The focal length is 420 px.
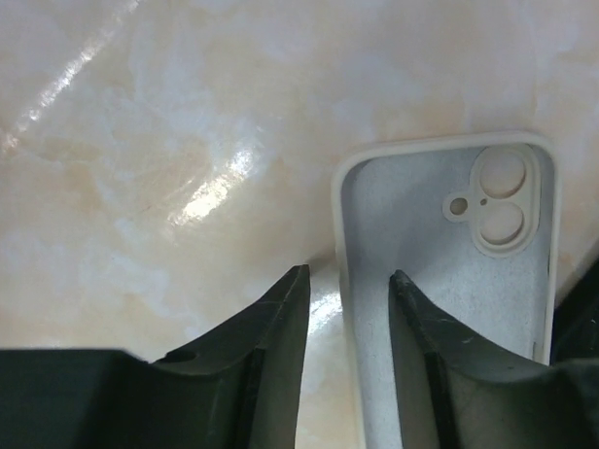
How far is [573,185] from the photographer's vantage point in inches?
5.47

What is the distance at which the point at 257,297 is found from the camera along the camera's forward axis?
0.160 m

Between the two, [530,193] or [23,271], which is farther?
[23,271]

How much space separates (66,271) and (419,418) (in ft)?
0.453

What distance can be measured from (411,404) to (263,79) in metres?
0.103

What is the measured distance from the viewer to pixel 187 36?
0.132 meters

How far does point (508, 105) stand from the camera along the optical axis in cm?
13.2

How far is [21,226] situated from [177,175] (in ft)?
0.193

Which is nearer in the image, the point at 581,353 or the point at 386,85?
the point at 386,85

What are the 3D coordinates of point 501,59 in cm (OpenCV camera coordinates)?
(6.5, -5.3, 12.8)

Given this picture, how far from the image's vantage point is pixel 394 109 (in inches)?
5.32

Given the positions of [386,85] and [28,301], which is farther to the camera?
[28,301]

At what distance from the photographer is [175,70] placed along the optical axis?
136 mm

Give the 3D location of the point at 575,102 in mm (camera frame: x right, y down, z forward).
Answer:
(92, -41, 130)

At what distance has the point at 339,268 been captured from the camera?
153 millimetres

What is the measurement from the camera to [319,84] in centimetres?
13.4

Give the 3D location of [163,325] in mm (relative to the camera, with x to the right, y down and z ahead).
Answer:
(-51, 38, 166)

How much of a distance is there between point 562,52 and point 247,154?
10.8 centimetres

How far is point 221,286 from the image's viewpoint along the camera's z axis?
15.9 cm

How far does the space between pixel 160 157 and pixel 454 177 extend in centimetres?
9.9

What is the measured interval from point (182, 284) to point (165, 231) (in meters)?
0.021
